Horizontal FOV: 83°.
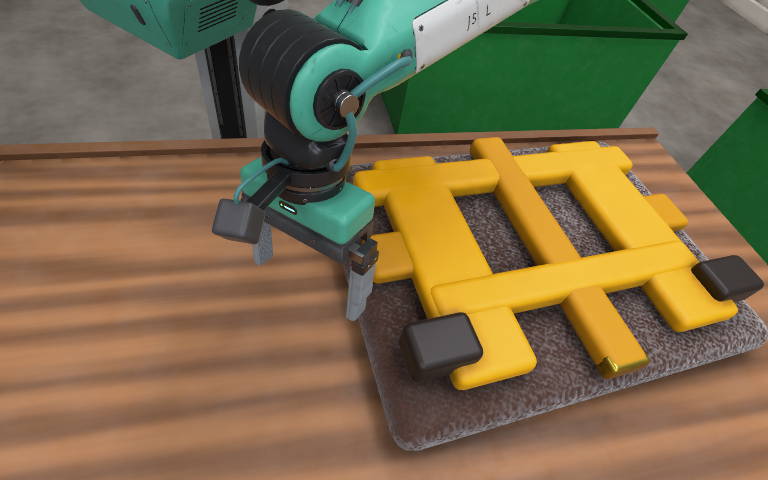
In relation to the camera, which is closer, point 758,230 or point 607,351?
point 607,351

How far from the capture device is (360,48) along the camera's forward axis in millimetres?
280

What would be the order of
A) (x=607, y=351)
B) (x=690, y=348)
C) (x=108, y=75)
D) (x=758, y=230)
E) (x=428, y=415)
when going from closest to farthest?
(x=428, y=415), (x=607, y=351), (x=690, y=348), (x=758, y=230), (x=108, y=75)

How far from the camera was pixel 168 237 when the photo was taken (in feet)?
1.763

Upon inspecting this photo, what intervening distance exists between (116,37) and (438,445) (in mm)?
2610

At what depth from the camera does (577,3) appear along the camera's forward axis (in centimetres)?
249.7

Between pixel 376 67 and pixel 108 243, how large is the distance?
41.7cm

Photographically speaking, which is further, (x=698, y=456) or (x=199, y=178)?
(x=199, y=178)

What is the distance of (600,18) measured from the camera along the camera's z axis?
2341mm

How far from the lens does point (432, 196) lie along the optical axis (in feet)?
1.789

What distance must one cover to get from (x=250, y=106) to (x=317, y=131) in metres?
0.776

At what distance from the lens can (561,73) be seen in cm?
196.2

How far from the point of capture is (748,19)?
3717 mm

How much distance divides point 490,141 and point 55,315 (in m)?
0.576

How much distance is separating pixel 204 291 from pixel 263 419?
0.540 feet

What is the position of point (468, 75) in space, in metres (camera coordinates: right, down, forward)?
(0.363, -0.707, 1.861)

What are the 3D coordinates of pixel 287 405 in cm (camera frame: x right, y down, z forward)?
(-9.7, 16.7, 43.6)

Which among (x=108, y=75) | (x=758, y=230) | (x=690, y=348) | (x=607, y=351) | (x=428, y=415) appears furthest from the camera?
(x=108, y=75)

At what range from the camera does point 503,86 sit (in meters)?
1.949

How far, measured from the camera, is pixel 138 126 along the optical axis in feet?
6.068

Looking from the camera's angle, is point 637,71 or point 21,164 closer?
point 21,164

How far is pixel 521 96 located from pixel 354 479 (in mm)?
1962

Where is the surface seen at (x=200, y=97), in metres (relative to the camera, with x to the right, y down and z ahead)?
(-0.860, -0.668, 2.028)
